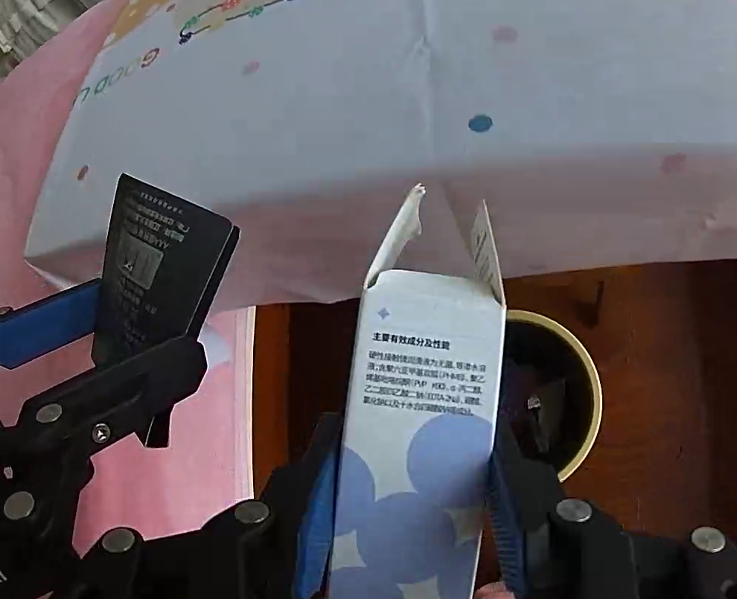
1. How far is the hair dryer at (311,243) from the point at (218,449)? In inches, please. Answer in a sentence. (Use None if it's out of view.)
None
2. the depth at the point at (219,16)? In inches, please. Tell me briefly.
11.6 in, roughly.
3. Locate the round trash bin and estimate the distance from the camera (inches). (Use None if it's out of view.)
(584,399), 21.9 in
